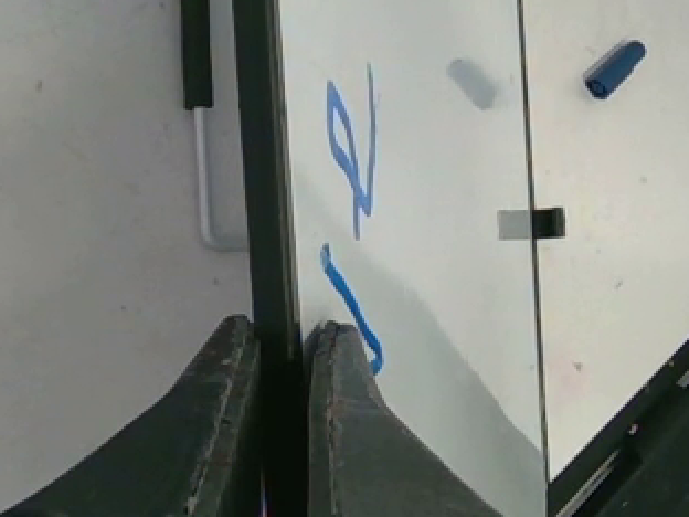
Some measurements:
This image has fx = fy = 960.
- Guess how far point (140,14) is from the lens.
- 0.326 metres.
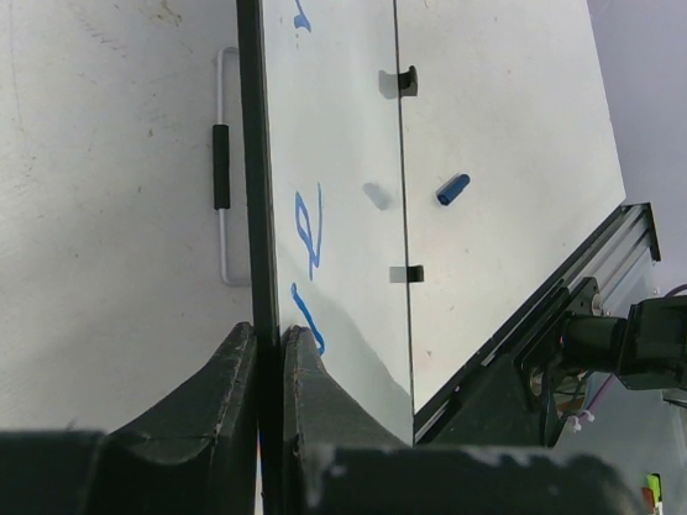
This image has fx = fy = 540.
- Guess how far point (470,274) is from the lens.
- 0.519 metres.
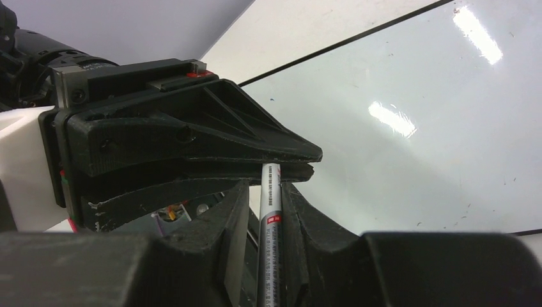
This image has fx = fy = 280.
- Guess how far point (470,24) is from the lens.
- 0.303 metres.
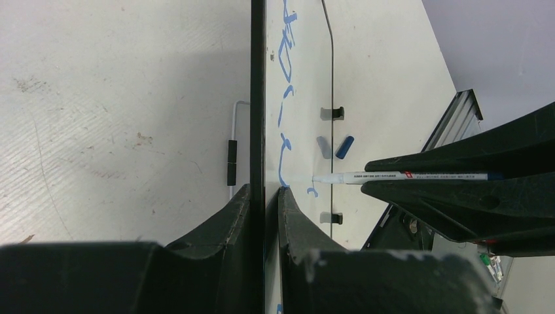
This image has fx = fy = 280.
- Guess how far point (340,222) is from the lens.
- 0.418 metres.
